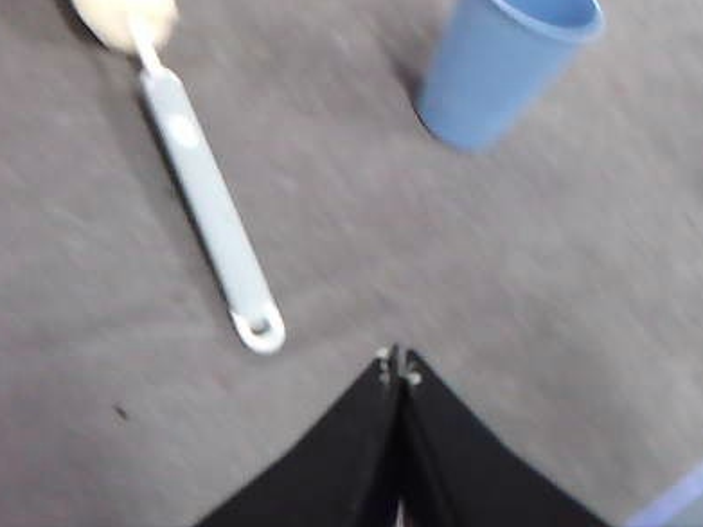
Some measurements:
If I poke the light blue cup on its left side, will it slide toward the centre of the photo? No
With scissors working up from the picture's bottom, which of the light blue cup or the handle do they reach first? The handle
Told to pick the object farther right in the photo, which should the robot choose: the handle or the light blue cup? The light blue cup
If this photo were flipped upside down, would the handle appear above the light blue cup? Yes
